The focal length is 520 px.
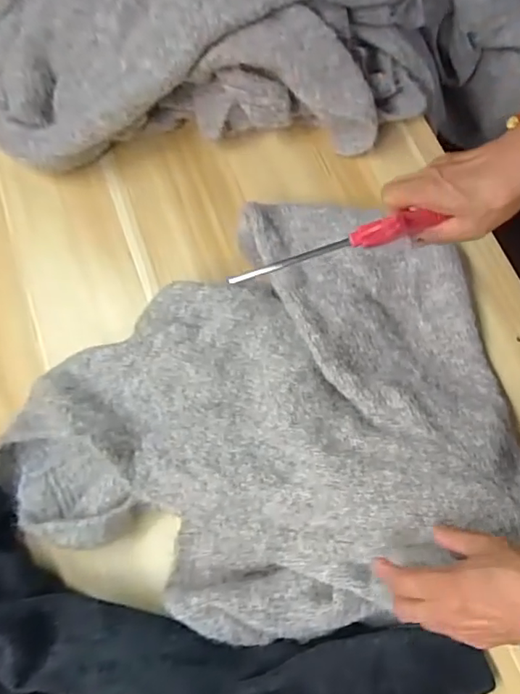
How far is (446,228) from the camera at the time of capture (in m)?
0.414

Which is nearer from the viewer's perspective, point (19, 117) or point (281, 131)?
point (281, 131)

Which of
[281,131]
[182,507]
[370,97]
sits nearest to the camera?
[182,507]

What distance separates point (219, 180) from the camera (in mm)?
692

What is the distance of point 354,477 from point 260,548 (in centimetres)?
12.2

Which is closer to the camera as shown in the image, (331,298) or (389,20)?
(331,298)

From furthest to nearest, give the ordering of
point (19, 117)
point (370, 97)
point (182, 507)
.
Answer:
point (19, 117) → point (370, 97) → point (182, 507)

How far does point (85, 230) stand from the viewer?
29.63 inches

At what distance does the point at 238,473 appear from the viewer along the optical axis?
20.32 inches

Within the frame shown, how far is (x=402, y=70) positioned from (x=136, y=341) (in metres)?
0.488

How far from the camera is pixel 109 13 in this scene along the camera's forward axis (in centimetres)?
68.5

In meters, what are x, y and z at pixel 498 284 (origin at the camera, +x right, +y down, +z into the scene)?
(0.282, -0.071, 0.558)

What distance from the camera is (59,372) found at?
634 millimetres

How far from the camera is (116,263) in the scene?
746 mm

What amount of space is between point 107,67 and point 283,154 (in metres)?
0.227

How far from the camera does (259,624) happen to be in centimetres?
48.3

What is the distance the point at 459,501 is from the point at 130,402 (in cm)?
35.2

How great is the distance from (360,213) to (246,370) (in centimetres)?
22.4

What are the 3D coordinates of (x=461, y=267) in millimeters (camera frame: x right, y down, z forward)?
(232, -88, 550)

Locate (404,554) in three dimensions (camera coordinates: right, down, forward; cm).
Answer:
(13.1, 18.6, 43.6)

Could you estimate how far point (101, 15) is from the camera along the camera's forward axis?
701 millimetres

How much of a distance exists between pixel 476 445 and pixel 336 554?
0.165m
